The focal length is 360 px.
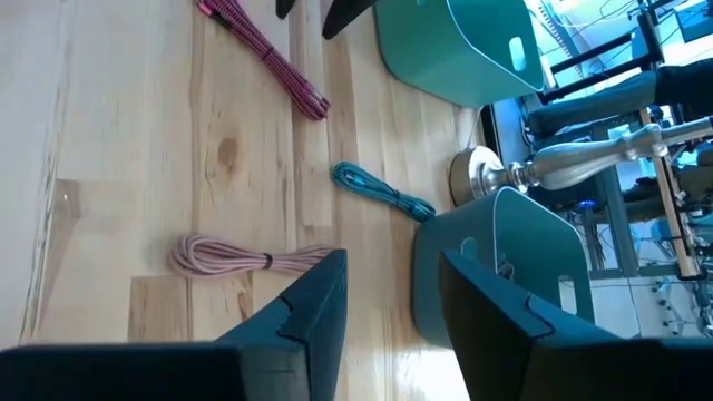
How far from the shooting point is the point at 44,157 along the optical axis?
22.3 cm

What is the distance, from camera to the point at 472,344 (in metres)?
0.080

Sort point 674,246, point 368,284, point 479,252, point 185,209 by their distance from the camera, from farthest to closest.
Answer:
point 674,246 → point 368,284 → point 479,252 → point 185,209

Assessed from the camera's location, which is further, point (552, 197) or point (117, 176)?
point (552, 197)

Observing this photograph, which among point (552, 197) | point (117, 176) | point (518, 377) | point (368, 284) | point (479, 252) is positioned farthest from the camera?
point (552, 197)

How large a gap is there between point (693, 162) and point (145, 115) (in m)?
3.375

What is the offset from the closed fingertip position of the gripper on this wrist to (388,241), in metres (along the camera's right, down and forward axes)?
(0.018, 0.030, 0.320)

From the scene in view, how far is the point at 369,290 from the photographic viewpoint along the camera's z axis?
1.285 feet

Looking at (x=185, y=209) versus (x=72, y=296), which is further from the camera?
(x=185, y=209)

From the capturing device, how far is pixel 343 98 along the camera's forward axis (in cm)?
42.3

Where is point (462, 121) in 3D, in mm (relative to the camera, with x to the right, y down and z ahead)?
(168, -133, 612)

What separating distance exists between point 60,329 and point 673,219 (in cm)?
308.9

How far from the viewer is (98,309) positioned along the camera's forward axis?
0.743 feet

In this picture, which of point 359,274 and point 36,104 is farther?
point 359,274

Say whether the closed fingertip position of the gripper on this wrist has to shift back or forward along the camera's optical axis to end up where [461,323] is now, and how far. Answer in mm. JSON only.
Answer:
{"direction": "back", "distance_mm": 23}

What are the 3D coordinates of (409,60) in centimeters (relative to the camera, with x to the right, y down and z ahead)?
(5.9, -18.1, 46.7)

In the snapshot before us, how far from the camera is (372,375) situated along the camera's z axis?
37.2 cm

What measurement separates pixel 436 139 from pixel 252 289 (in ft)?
1.177

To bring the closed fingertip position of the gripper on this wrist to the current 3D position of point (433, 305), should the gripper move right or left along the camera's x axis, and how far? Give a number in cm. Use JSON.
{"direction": "right", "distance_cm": 6.7}

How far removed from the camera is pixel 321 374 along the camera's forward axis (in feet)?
0.227

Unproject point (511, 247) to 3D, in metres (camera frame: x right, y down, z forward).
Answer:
(0.234, 0.075, 0.569)

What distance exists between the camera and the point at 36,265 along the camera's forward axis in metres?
0.210

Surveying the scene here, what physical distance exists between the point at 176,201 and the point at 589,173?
476 millimetres

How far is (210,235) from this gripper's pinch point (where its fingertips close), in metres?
0.220

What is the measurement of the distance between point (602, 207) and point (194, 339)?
3194 millimetres

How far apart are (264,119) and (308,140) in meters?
0.051

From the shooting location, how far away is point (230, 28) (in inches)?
13.10
